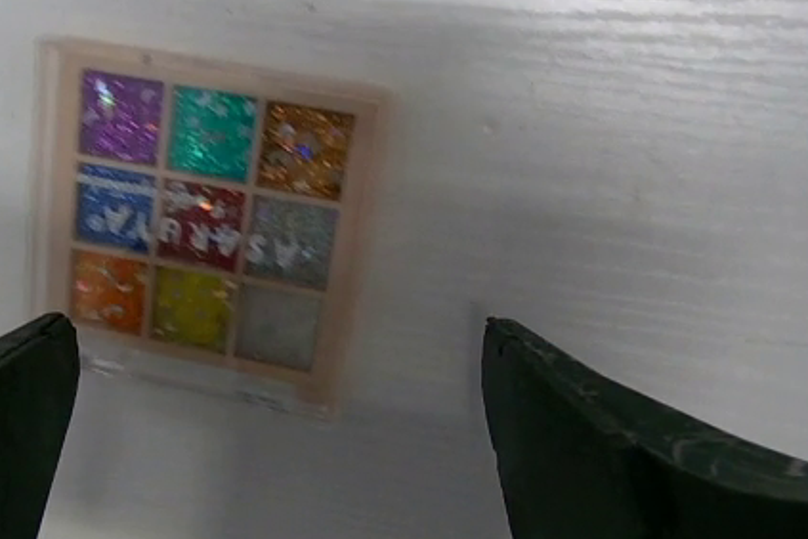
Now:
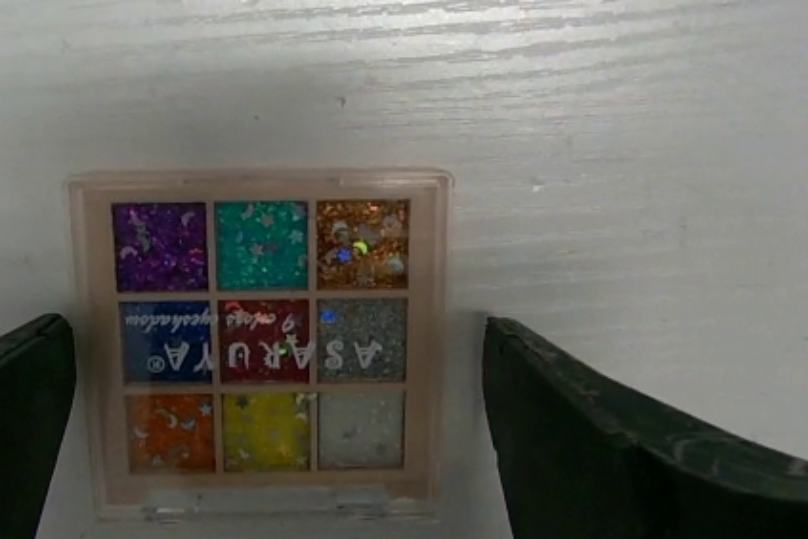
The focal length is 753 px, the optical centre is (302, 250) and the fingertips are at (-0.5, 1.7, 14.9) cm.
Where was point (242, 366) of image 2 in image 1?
[175, 243]
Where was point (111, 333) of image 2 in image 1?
[66, 191]
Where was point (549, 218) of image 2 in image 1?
[494, 162]
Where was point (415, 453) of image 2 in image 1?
[323, 361]
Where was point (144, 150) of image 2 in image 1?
[118, 24]
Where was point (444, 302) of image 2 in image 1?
[371, 222]
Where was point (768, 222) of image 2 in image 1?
[732, 212]
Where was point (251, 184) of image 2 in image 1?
[210, 73]
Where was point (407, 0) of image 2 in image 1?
out of view
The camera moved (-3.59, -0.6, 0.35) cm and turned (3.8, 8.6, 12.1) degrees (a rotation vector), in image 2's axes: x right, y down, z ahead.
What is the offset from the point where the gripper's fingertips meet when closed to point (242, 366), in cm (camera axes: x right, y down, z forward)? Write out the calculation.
Match in image 1: (175, 243)
Lens distortion: small
Without the rotation = (175, 243) rotated by (-3.8, -8.6, -12.1) degrees = (62, 334)
Disparity in x = 62 − 242 = -180 px
Pixels from centre = 62 − 302 = -240 px
Depth = (focal length × move right − pixels from centre × move ahead) ÷ disparity = (753 × (-3.59) − (-240) × 0.35) ÷ (-180) = (-2703.27 − (-84)) ÷ (-180) = -2619.27 ÷ (-180) = 14.6 cm
Right of the camera = (x − centre x) × depth ÷ focal length = (242 − 302) × 14.6 ÷ 753 = -1.2 cm
Down from the camera = (y − centre y) × depth ÷ focal length = (366 − 250) × 14.6 ÷ 753 = 2.2 cm
From the fingertips = (right, down, depth) − fingertips = (-1.2, 2.2, 14.6) − (-0.5, 1.7, 14.9) = (-0.7, 0.5, -0.3) cm
Between the fingers? yes
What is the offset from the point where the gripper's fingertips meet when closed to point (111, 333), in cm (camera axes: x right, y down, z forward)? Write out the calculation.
Match in image 1: (66, 191)
Lens distortion: small
Without the rotation = (66, 191) rotated by (-3.8, -8.6, -12.1) degrees = (-67, 305)
Disparity in x = -67 − 111 = -178 px
Pixels from centre = -67 − 302 = -369 px
Depth = (focal length × move right − pixels from centre × move ahead) ÷ disparity = (753 × (-3.59) − (-369) × 0.35) ÷ (-178) = (-2703.27 − (-129.15)) ÷ (-178) = -2574.12 ÷ (-178) = 14.5 cm
Right of the camera = (x − centre x) × depth ÷ focal length = (111 − 302) × 14.5 ÷ 753 = -3.7 cm
Down from the camera = (y − centre y) × depth ÷ focal length = (333 − 250) × 14.5 ÷ 753 = 1.6 cm
From the fingertips = (right, down, depth) − fingertips = (-3.7, 1.6, 14.5) − (-0.5, 1.7, 14.9) = (-3.2, -0.1, -0.4) cm
Between the fingers? maybe
